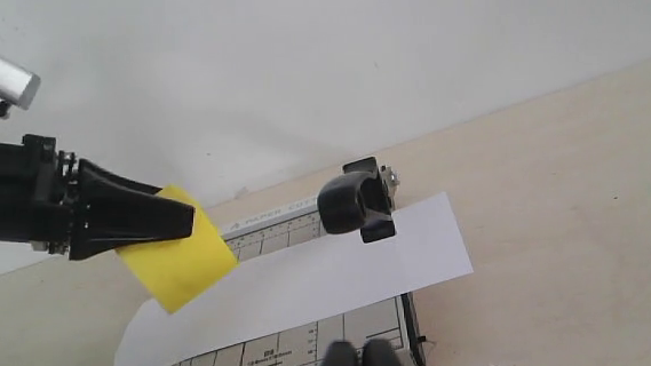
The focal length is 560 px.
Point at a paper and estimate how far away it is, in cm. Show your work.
Pixel: (176, 270)
Opposite edges: (137, 276), (209, 220)
Apparent span = sqrt((209 - 137)^2 + (276 - 220)^2) = 91 px
Actual span: about 5.7 cm
Depth = focal length * actual span / apparent span = 560 * 5.7 / 91 = 35.1 cm
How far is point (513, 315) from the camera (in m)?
0.399
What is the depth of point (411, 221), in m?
0.469
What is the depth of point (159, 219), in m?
0.348
